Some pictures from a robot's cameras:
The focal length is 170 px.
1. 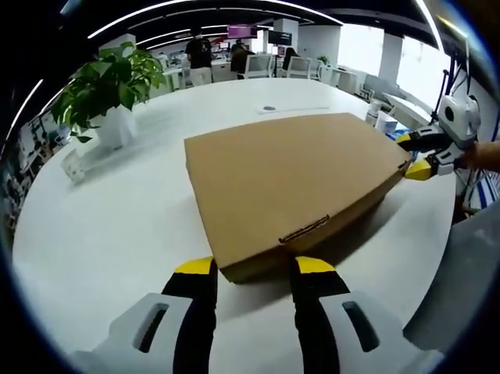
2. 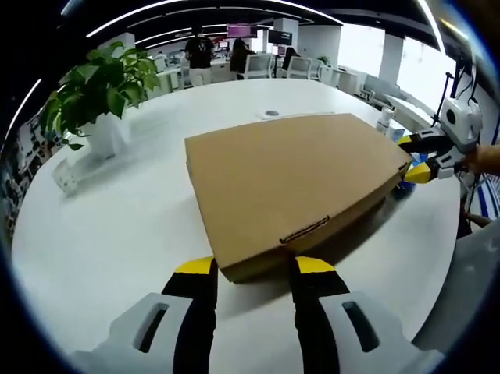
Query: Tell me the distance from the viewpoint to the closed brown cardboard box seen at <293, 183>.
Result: 12.6 cm, roughly.
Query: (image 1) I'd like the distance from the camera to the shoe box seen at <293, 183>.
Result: About 12.5 cm from the camera.
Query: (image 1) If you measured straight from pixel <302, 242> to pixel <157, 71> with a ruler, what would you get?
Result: About 55.7 cm.
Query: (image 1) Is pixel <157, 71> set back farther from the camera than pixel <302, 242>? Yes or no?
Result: Yes.
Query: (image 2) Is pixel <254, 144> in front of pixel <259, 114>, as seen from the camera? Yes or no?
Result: Yes.
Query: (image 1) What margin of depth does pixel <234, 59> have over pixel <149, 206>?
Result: Close to 181.8 cm.
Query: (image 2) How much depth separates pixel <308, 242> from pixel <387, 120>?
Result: I'd say 15.4 cm.
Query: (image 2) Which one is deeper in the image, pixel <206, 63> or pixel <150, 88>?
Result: Farther: pixel <206, 63>
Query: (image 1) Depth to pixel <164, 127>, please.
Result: Pixel <164, 127> sits about 41.0 cm away.
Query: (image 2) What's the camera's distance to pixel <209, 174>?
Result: I'd say 13.3 cm.
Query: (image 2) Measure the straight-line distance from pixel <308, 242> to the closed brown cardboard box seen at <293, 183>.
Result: 4.6 cm
